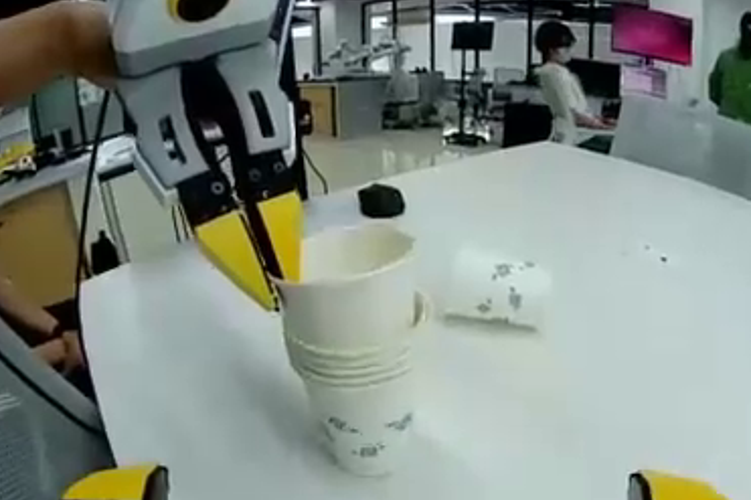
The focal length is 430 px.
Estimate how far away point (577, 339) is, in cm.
34.8
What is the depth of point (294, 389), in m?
0.304
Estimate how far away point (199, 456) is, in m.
0.243
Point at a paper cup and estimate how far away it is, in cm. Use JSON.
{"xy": [494, 290], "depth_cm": 33.8}
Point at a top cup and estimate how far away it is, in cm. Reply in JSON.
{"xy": [355, 296], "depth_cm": 16.9}
